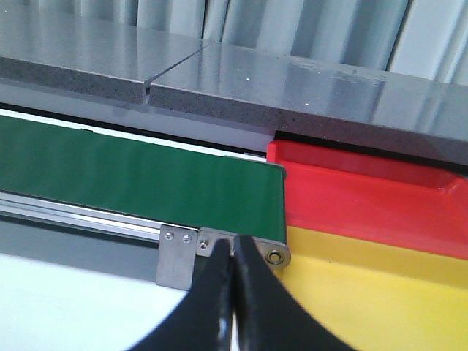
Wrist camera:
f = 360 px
- Aligning with the yellow plastic tray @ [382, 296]. Lateral correction? Vertical correction? In mm, please. A rough figure will do.
= right 147; down 178
- sideways offset the long matte green belt vs gripper
In mm, please. A rough figure will do.
= left 188
- Tool tip moves 420 mm along its heading. Still short of the yellow plastic tray afterwards? Return a boolean.
= False
- Distance from the jaw tips to the long matte green belt along the approach axis? In mm, please. A rough figure will do. Leave out the unit.
= 250
